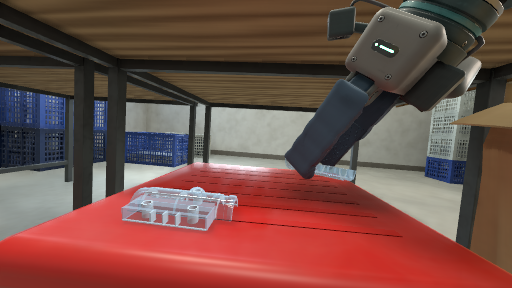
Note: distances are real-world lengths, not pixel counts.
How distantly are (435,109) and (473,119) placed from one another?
3.719 m

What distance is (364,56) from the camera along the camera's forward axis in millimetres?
144

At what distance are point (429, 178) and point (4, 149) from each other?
529.5cm

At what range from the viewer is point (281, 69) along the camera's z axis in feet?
1.752

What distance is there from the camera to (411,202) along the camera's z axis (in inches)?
64.59

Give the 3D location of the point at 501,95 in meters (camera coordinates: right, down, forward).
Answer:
(0.621, -0.123, 0.471)

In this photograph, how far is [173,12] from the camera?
13.22 inches

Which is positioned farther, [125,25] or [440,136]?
[440,136]

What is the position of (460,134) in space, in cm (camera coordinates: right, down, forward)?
(280.4, -13.0, 255.3)

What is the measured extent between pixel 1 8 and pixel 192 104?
1035 millimetres

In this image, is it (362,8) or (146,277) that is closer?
(146,277)

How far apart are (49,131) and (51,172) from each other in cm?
41.4

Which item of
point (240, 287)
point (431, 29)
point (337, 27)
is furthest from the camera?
point (337, 27)

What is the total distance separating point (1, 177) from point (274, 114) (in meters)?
3.482

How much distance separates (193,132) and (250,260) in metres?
1.409

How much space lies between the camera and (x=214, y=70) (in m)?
0.556

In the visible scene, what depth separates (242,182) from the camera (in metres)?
0.243

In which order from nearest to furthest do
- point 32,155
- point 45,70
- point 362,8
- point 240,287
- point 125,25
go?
1. point 240,287
2. point 362,8
3. point 125,25
4. point 45,70
5. point 32,155

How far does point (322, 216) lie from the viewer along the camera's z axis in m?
0.155

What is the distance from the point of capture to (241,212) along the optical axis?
0.499 ft

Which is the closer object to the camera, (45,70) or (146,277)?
(146,277)

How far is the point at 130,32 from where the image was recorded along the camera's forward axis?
0.419 metres

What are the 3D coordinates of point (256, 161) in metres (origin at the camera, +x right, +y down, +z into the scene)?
(0.009, 0.320, 3.405)
